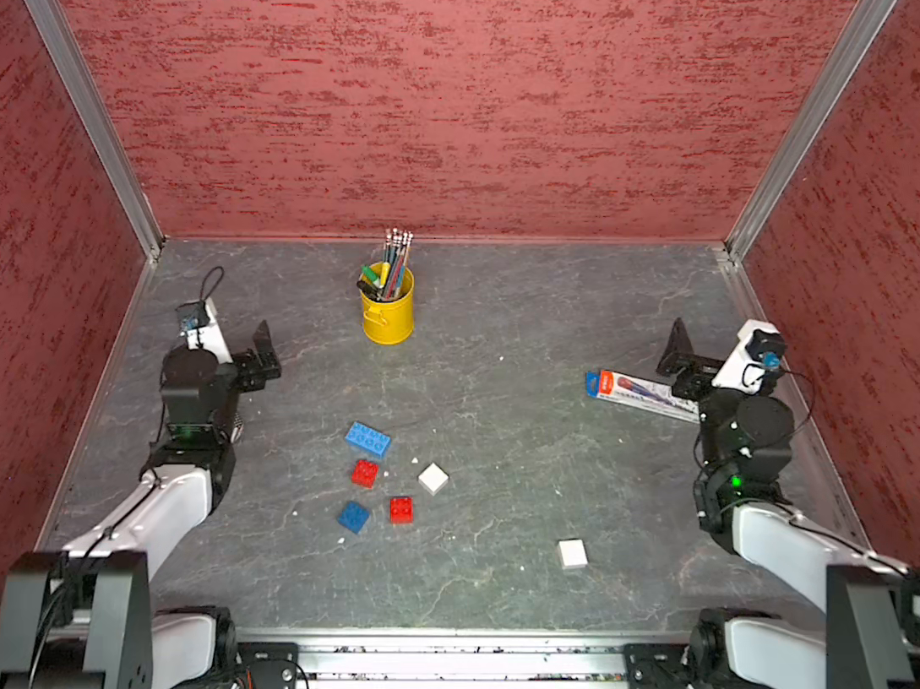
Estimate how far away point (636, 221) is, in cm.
122.5
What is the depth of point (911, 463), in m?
0.838
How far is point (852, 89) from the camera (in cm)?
95.8
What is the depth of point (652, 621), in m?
0.803
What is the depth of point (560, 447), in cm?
96.1
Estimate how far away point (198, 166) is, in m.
1.126
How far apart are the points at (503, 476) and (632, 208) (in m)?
0.595
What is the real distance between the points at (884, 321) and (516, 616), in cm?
67.4
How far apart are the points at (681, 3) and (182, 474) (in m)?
0.914
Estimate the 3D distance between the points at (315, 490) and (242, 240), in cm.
56.7
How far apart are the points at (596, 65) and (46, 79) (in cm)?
84.5
